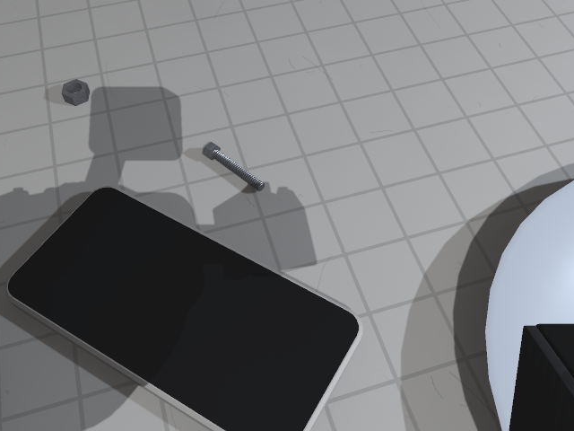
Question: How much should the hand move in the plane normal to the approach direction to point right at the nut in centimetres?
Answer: 11.8 left / 0.3 up

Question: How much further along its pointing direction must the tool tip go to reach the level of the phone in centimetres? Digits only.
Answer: 15.6

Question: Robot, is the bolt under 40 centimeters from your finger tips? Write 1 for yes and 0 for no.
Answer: 1

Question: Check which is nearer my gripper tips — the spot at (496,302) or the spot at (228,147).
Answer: spot at (496,302)

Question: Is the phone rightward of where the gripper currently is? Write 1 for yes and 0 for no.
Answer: 0

